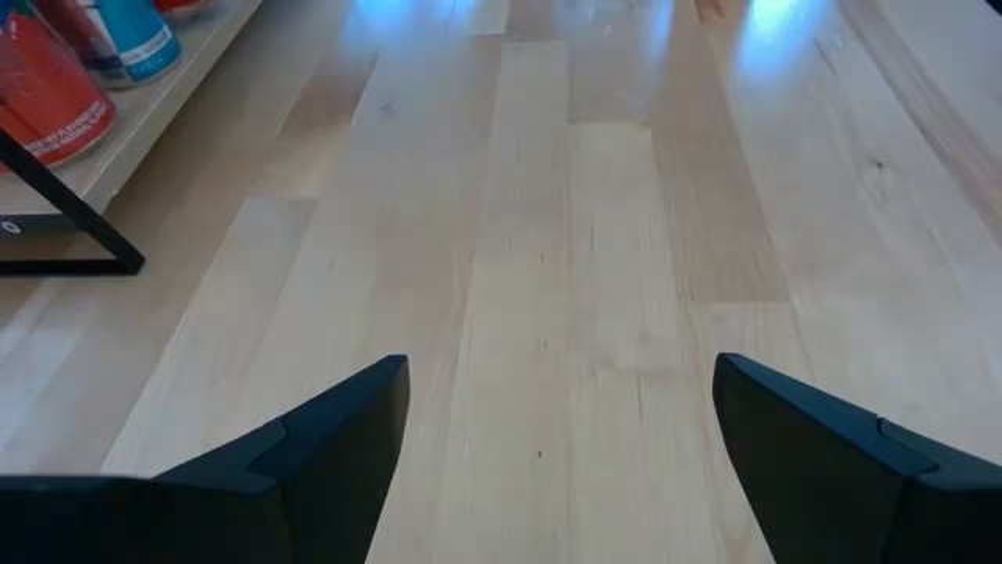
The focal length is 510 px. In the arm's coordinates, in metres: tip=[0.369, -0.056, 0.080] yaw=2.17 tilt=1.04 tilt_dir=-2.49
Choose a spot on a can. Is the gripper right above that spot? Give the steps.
Can: pixel (57, 108)
Where the gripper would land: (556, 502)
Offset right in the image ≈ -0.220 m
Offset up in the image ≈ 0.155 m
Image right, in the arm's axes = (cos(yaw), sin(yaw)) = (cos(2.17), sin(2.17)) = (-0.564, 0.826)
Image up, in the arm's axes = (-sin(yaw), cos(yaw)) = (-0.826, -0.564)
Move = offset right × image right + offset up × image up = -0.220 × (-0.564, 0.826) + 0.155 × (-0.826, -0.564) = (-0.004, -0.269) m
Target = tip + move = (0.369, -0.056) + (-0.004, -0.269) = (0.365, -0.325) m
Distance to move = √((-0.004)² + (-0.269)²) = 0.269 m
Lined up (within 0.02 m)? 0.269 ≥ 0.02, so no
